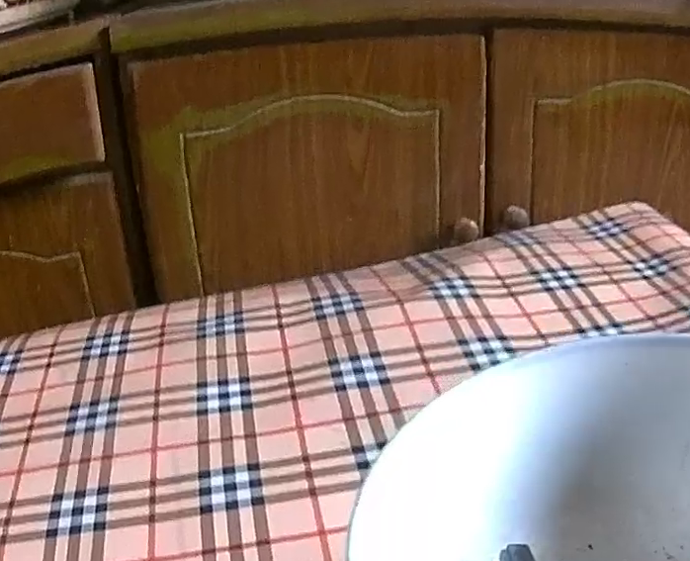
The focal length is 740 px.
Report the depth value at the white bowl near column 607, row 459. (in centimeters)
16.2
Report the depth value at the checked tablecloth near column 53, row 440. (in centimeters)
47.9
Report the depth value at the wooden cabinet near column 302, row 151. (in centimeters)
74.3
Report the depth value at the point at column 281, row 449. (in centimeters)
45.3
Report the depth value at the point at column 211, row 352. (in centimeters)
56.3
